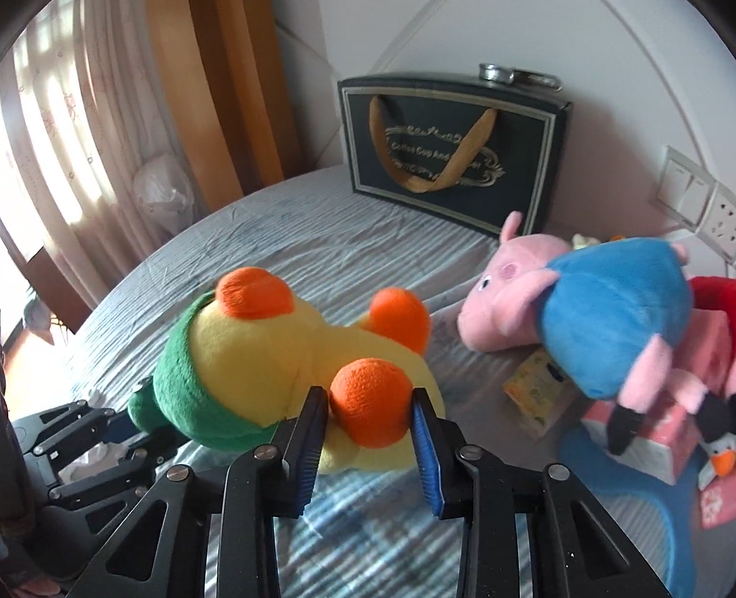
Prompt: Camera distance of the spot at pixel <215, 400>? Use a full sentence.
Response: The camera sees the spot at pixel <215, 400> at a depth of 10.5 centimeters.

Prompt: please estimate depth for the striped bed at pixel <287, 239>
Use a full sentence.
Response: The striped bed at pixel <287, 239> is at a depth of 35.8 centimeters.

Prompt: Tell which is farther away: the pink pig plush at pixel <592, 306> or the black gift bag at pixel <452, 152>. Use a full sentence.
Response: Ranking the pink pig plush at pixel <592, 306> and the black gift bag at pixel <452, 152> by depth, the farther comes out as the black gift bag.

